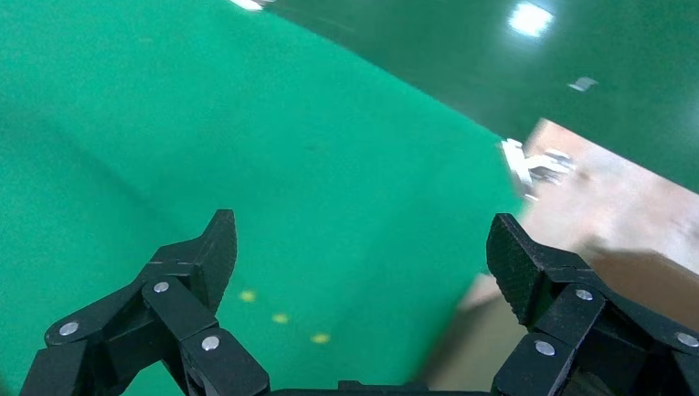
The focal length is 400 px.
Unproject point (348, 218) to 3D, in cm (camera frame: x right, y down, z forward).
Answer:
(-0.1, 2.4, 48.0)

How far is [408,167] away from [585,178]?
0.20 m

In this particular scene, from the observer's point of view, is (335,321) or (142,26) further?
(142,26)

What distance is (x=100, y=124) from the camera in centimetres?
58.3

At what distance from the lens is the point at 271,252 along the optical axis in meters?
0.48

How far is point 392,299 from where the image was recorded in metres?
0.45

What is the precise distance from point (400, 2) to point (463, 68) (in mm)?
147

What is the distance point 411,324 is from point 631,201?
0.28 m

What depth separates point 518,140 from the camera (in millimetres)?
493

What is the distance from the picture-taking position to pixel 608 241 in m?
0.44

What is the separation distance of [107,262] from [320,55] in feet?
1.32

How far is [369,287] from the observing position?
456 mm

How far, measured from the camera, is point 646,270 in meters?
0.29

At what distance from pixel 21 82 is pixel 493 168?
0.74 m

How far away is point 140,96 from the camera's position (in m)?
0.59

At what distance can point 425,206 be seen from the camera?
0.47m

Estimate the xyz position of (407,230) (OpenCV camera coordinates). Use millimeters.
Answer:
(68, 39, 469)

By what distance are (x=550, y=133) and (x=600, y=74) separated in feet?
0.34

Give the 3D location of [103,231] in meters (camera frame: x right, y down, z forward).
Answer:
(-0.334, 0.046, 0.530)

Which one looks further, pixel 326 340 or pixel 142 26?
pixel 142 26
